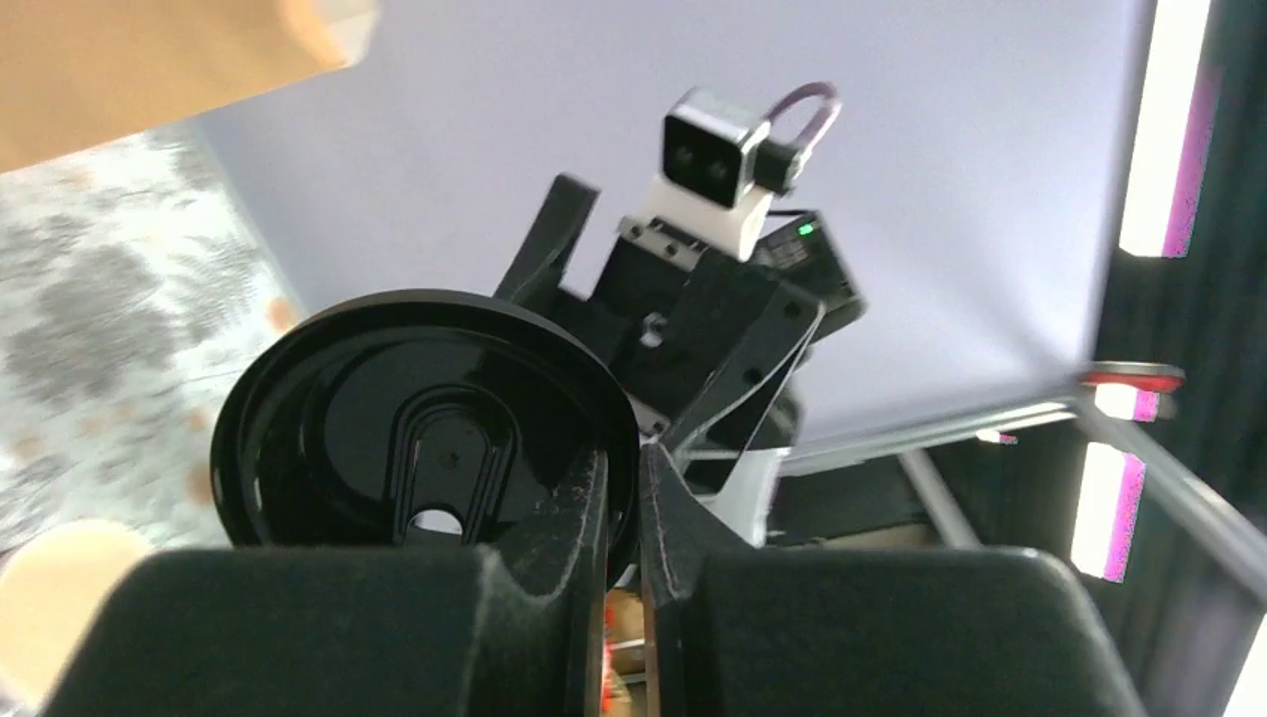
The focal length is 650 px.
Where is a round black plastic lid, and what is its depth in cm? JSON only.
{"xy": [411, 418], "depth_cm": 15.2}
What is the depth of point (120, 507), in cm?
46.7
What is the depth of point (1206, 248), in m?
2.12
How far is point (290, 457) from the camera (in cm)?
14.8
